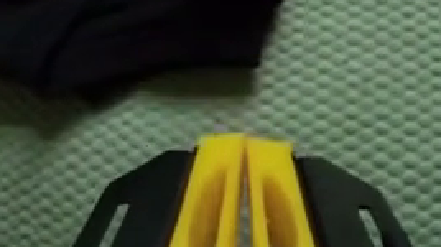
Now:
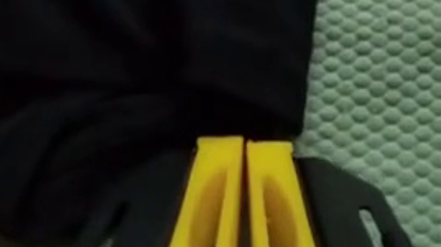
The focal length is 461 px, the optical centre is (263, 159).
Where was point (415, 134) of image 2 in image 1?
out of view
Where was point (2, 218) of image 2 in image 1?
[30, 74]
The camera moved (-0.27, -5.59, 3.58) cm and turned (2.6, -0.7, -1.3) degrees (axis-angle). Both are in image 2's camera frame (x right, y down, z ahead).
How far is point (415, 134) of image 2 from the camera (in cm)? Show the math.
In image 1: out of view, so can't triangulate
Estimated depth ≈ 17.8 cm
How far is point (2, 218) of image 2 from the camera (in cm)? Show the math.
In image 1: (30, 74)
Lens distortion: too large to triangulate
Estimated depth ≈ 16.5 cm
